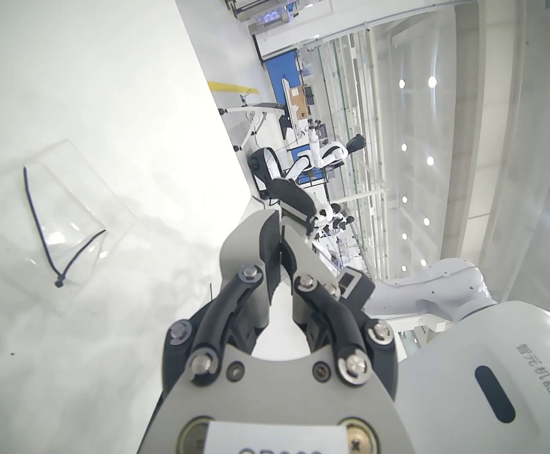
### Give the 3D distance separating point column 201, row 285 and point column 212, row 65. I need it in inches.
The distance is about 113.4 inches.

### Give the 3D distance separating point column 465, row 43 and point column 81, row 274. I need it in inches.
The distance is about 194.5 inches.

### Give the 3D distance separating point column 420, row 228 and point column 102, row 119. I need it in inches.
The distance is about 244.7 inches.

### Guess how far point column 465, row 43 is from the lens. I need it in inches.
The camera is 109.0 inches from point column 465, row 43.

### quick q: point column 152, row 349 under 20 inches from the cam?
yep

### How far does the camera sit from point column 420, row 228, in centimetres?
About 515.2 centimetres.

